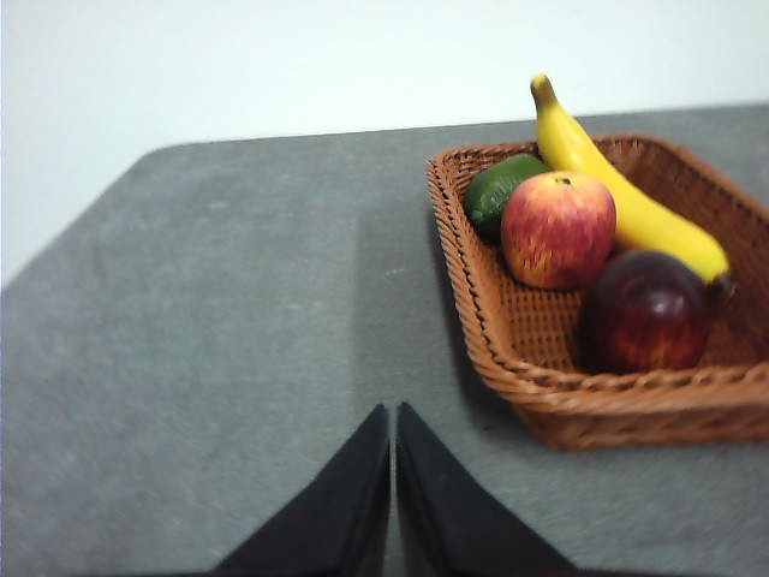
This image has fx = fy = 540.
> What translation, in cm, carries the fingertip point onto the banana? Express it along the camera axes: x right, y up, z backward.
15.4, 9.0, -24.3
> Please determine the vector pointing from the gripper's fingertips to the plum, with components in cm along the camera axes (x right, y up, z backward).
11.4, 1.9, -12.4
